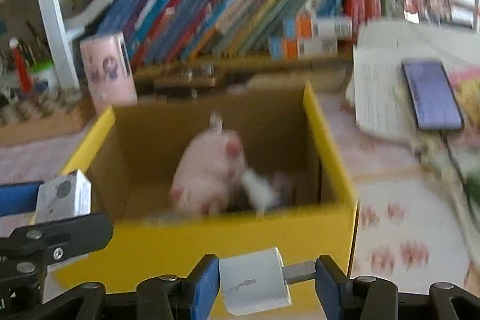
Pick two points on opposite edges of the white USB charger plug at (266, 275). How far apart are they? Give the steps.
Real size ≈ 2.4 cm
Edges: (261, 251), (274, 309)
Size in the image = √((274 − 261)² + (309 − 251)²) = 59 px
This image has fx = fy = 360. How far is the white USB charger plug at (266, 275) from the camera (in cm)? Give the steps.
Depth = focal length × real size ÷ size in the image = 360 × 2.4 ÷ 59 = 14.6 cm
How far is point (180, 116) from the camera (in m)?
0.403
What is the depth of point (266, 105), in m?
0.402
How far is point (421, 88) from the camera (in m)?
0.509
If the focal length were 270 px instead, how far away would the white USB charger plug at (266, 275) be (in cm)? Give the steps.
Depth = focal length × real size ÷ size in the image = 270 × 2.4 ÷ 59 = 11.0 cm
